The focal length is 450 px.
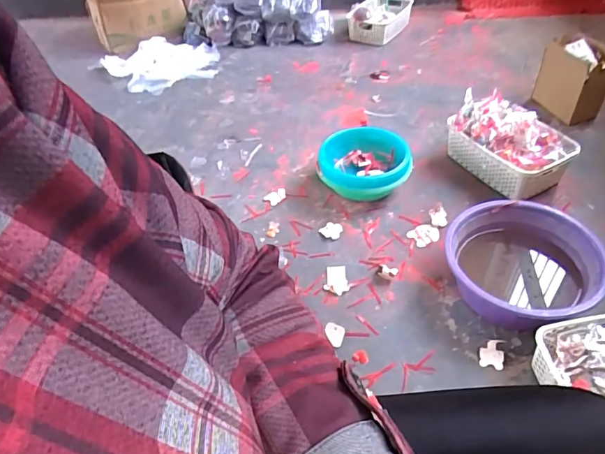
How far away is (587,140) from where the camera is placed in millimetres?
1278

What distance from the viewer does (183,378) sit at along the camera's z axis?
18.8cm

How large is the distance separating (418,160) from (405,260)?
378 mm

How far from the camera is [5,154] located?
151mm

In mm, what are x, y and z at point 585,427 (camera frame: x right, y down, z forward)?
(216, 153, 338)

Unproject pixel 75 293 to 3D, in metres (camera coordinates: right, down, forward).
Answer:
(-0.079, 0.023, 0.157)

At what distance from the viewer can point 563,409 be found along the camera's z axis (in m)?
0.35

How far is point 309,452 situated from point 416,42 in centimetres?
173.7

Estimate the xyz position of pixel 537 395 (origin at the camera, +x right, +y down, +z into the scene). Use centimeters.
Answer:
(19.5, 14.0, 36.7)

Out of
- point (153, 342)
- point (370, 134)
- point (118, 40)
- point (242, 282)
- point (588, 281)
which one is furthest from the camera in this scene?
point (118, 40)

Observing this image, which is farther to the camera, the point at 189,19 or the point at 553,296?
the point at 189,19

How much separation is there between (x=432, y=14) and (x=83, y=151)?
197.8 cm

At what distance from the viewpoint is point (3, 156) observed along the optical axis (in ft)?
0.49

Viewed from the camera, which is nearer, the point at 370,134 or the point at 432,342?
the point at 432,342

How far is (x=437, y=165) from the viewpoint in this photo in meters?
1.24

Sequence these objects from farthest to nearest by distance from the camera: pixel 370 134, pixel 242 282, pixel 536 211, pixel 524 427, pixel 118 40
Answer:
pixel 118 40
pixel 370 134
pixel 536 211
pixel 524 427
pixel 242 282

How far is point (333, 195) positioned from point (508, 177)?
0.43 metres

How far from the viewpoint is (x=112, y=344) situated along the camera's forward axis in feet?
0.55

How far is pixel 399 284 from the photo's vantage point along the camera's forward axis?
0.96m

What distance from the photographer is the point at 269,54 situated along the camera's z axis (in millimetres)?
2008

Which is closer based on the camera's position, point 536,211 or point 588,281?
point 588,281

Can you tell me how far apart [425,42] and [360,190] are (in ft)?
3.02

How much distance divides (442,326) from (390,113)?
2.647ft
